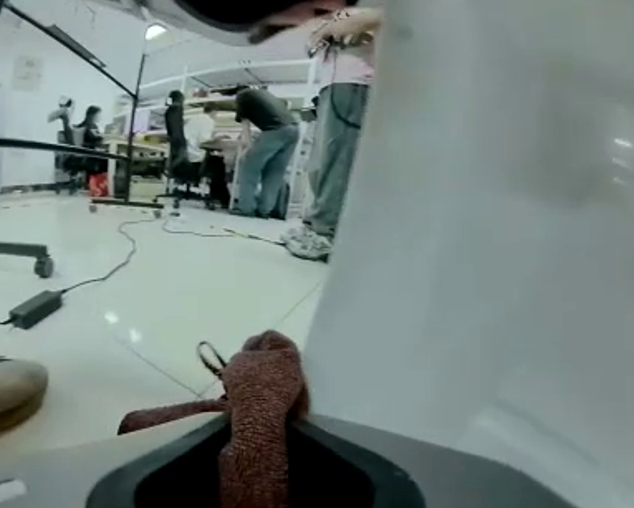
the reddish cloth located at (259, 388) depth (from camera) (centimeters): 8.9
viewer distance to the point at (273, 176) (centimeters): 245.2
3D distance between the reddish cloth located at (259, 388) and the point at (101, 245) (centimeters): 108.0
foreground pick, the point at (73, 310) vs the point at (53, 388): point at (53, 388)
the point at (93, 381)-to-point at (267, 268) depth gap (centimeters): 73.0
